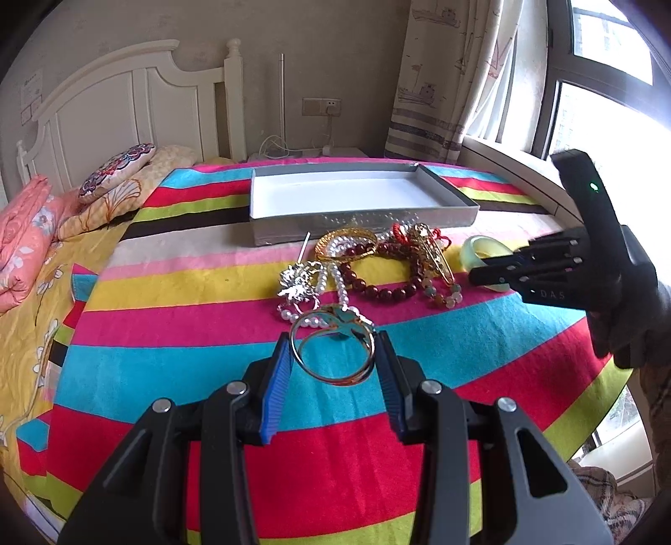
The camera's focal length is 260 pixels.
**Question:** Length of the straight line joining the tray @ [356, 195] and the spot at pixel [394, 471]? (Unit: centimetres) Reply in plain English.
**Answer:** The distance of the tray @ [356, 195] from the spot at pixel [394, 471] is about 33.5 cm.

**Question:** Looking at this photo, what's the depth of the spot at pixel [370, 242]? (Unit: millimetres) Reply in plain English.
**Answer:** In camera coordinates, the spot at pixel [370, 242] has a depth of 260 mm.

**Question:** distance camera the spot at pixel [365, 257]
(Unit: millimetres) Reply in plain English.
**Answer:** The depth of the spot at pixel [365, 257] is 237 mm.

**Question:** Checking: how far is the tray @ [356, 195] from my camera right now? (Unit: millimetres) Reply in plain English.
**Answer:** In camera coordinates, the tray @ [356, 195] has a depth of 359 mm.

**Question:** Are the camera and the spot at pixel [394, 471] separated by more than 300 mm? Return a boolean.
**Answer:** false

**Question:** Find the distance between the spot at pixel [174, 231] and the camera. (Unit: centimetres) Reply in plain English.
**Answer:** From where the picture was taken, the spot at pixel [174, 231] is about 28.3 cm away.

